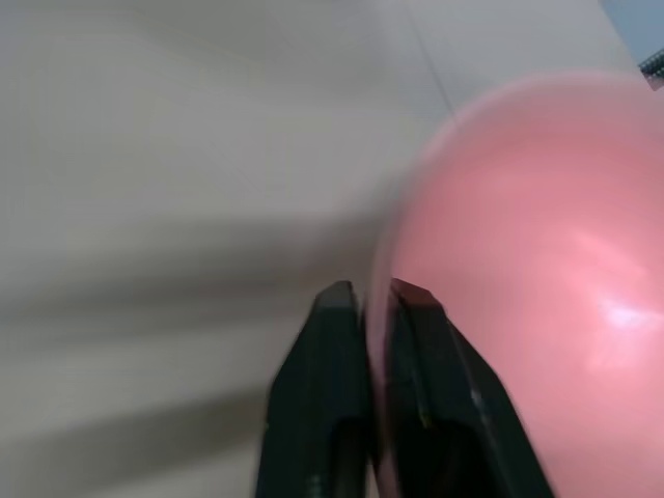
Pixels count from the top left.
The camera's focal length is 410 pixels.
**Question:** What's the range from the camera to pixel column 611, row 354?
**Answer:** 13.4 centimetres.

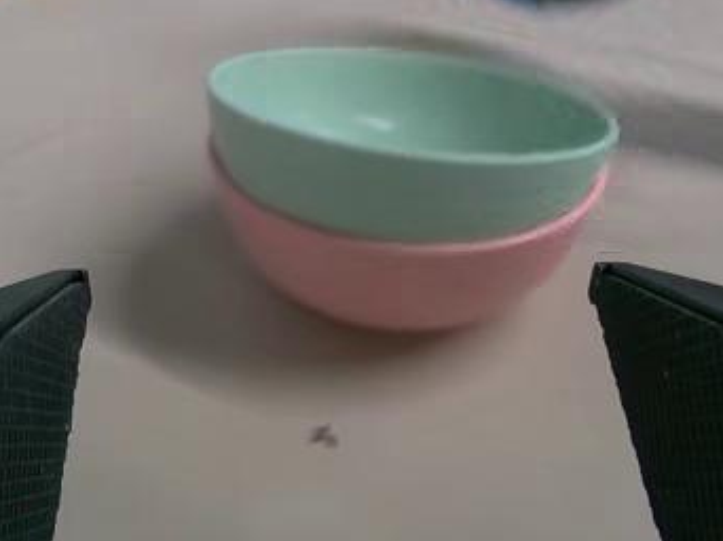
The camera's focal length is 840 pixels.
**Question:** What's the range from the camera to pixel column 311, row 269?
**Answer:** 25.0 centimetres.

